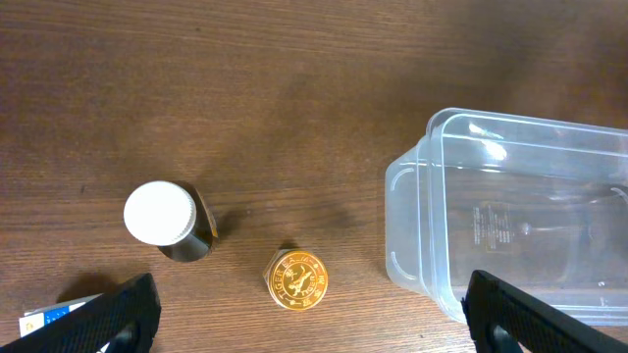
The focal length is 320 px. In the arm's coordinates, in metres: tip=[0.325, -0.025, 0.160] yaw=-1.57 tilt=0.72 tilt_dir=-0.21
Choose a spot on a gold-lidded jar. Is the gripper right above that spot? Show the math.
Gold-lidded jar: pixel (299, 279)
Going straight down, the gripper lands at: (279, 271)
Error right in the picture ≈ 0.014 m
Error up in the picture ≈ -0.005 m
Picture right, in the arm's axes = (cos(yaw), sin(yaw)) = (cos(-1.57), sin(-1.57)) = (0.001, -1.000)
Picture up, in the arm's axes = (-sin(yaw), cos(yaw)) = (1.000, 0.001)
Move = error right × picture right + error up × picture up = 0.014 × (0.001, -1.000) + (-0.005) × (1.000, 0.001) = (-0.005, -0.014) m
New position = tip + move = (0.325, -0.025) + (-0.005, -0.014) = (0.320, -0.039) m
Distance to move = √((-0.005)² + (-0.014)²) = 0.015 m
Lined up (within 0.02 m)? 0.015 < 0.02, so yes
